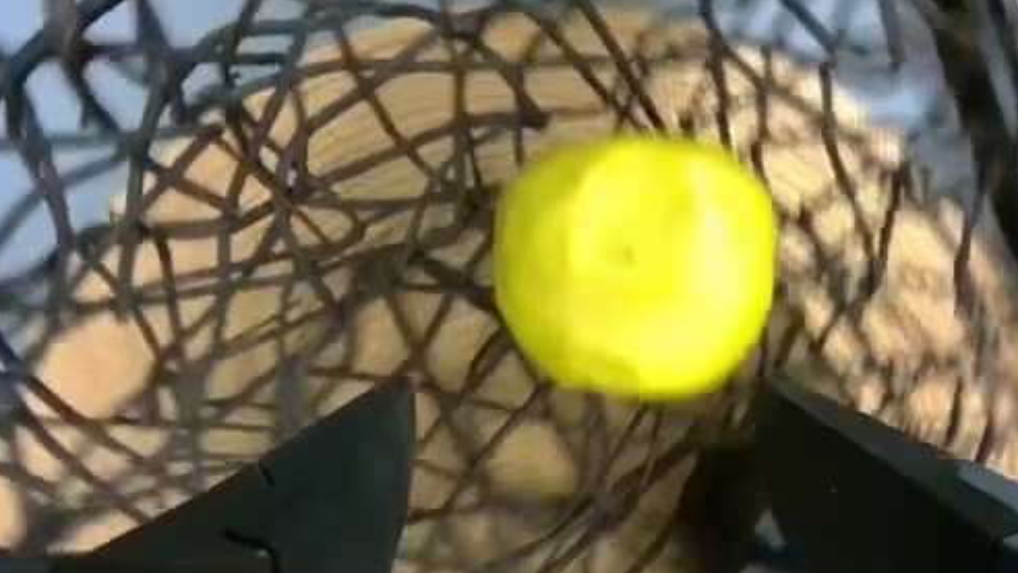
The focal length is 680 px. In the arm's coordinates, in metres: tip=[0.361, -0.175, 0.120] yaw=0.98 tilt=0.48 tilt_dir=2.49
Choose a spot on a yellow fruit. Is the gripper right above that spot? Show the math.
Yellow fruit: pixel (636, 259)
Going straight down, the gripper lands at: (557, 393)
Offset right in the image ≈ 0.014 m
Offset up in the image ≈ 0.032 m
Image right, in the arm's axes = (cos(yaw), sin(yaw)) = (cos(0.98), sin(0.98)) = (0.557, 0.830)
Image up, in the arm's axes = (-sin(yaw), cos(yaw)) = (-0.830, 0.557)
Move = offset right × image right + offset up × image up = 0.014 × (0.557, 0.830) + 0.032 × (-0.830, 0.557) = (-0.019, 0.029) m
New position = tip + move = (0.361, -0.175) + (-0.019, 0.029) = (0.342, -0.146) m
Distance to move = √((-0.019)² + 0.029²) = 0.035 m
Lined up (within 0.02 m)? 0.035 ≥ 0.02, so no
